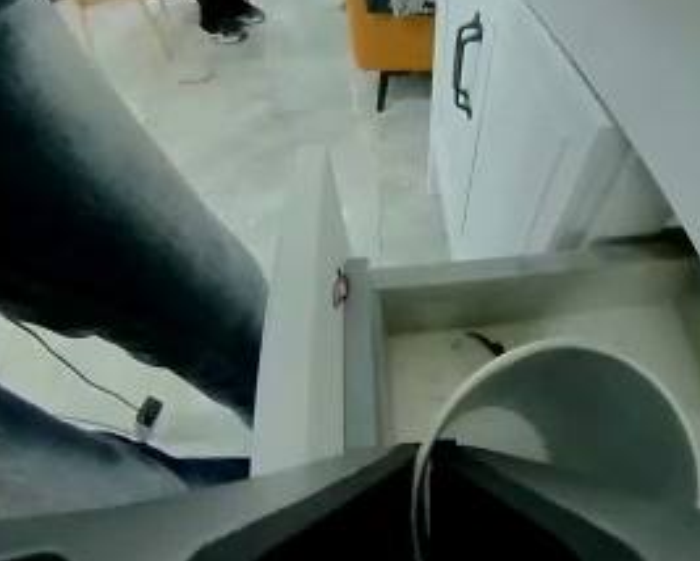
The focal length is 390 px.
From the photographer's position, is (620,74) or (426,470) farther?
(620,74)

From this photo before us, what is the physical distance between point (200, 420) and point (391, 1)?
1.108m

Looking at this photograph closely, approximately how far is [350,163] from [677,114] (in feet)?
3.474

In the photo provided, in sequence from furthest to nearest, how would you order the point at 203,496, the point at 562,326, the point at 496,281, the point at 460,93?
1. the point at 460,93
2. the point at 562,326
3. the point at 496,281
4. the point at 203,496

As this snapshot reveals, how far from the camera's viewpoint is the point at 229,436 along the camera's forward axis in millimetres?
772

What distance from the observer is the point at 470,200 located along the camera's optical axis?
519 mm

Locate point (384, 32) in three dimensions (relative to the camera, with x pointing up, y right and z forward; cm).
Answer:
(69.9, 7.4, 98.4)

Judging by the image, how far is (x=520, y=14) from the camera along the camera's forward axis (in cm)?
24.2

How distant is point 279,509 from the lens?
0.073 metres

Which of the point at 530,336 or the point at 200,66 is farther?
the point at 200,66

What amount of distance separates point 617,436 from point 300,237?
13.1cm

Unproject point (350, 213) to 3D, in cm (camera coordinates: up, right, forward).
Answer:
(17.4, -0.3, 102.1)

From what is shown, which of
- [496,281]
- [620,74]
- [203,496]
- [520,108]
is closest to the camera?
[203,496]

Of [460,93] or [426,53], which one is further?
[426,53]

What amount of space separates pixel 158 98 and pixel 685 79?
177.7 centimetres

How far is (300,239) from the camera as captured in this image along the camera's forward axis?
142 mm

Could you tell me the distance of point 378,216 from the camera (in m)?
1.004

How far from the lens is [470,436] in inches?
4.87

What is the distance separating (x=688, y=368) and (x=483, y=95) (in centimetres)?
33.6

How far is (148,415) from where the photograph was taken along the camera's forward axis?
0.531 m

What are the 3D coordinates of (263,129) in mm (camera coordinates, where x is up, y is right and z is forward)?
(494, -299, 1259)

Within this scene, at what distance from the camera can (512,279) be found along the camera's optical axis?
20.1cm

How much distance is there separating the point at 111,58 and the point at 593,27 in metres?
2.353
